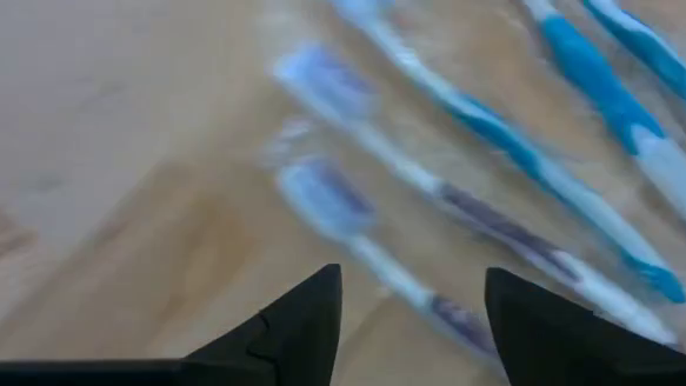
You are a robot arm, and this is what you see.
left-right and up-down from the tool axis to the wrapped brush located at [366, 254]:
left 1.7 centimeters; down 3.2 centimeters
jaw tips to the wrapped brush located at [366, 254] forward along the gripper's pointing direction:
8.3 centimeters
